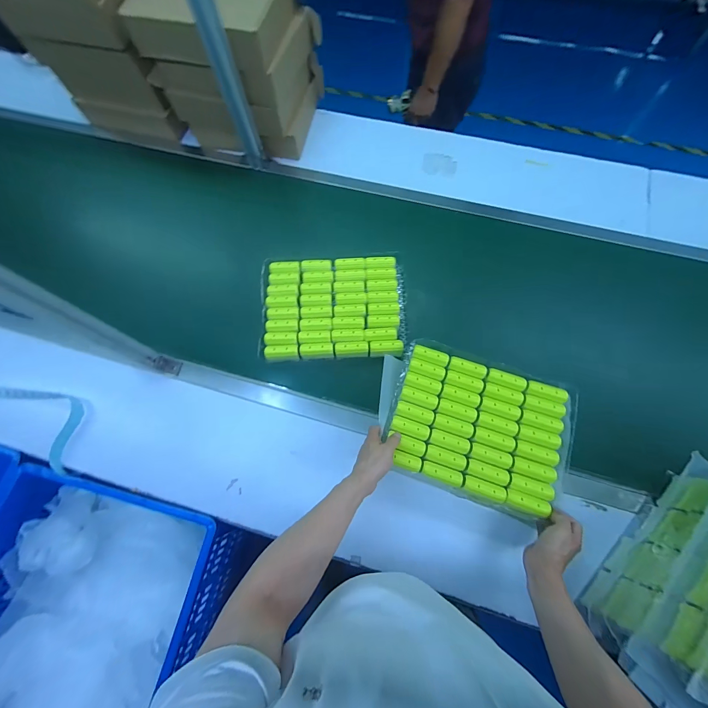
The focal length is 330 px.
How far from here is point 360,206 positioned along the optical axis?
1.050 meters

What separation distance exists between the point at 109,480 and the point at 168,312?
1.435 feet

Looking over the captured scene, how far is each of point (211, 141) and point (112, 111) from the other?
0.337 metres

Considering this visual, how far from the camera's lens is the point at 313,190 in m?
1.049

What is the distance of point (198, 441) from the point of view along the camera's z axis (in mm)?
730

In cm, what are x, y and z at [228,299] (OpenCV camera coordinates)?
(-39.8, -17.3, 102.7)

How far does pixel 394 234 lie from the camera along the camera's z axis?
41.30 inches

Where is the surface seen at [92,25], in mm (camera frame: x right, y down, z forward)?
(-620, -778, 771)

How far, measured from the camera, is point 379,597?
40.4 centimetres

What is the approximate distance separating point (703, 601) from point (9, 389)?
136.7cm

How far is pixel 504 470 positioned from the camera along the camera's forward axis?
615mm

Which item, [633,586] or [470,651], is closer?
[470,651]

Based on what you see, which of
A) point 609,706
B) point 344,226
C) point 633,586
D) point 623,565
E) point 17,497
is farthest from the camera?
point 344,226

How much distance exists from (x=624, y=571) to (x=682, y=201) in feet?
3.713

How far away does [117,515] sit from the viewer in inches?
31.66

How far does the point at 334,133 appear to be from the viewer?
102.3cm

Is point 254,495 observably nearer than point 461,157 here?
Yes

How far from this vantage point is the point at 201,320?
93.7cm

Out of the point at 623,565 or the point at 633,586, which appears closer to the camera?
the point at 633,586

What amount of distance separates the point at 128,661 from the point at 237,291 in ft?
3.067

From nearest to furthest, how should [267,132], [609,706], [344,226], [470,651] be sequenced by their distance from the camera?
[470,651] → [609,706] → [267,132] → [344,226]

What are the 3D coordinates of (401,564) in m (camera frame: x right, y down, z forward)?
(0.098, 0.430, 0.666)

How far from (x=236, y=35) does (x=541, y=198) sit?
3.039 feet
